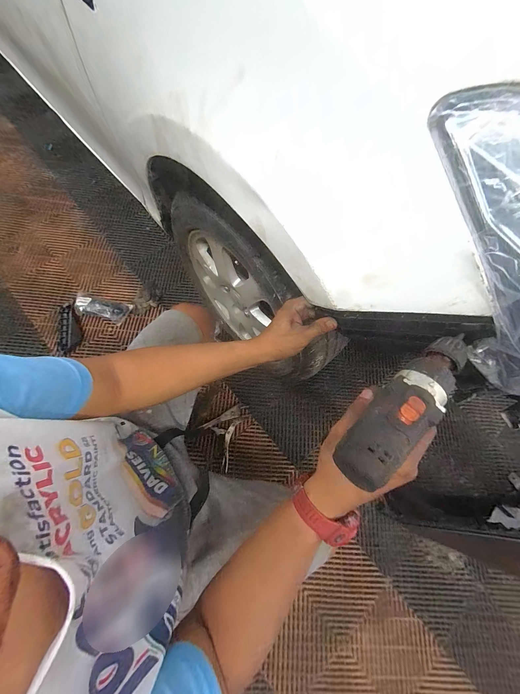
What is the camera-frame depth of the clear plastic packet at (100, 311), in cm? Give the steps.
Opposite edges: (74, 301), (132, 312)
Physical size parallel to the image plane ≈ 22.4 cm
Apparent size = √((132 - 74)² + (312 - 301)²) = 59 px
Focal length ≈ 250 px
Distance = focal length · physical size / apparent size = 250 · 22.4 / 59 = 94.9 cm
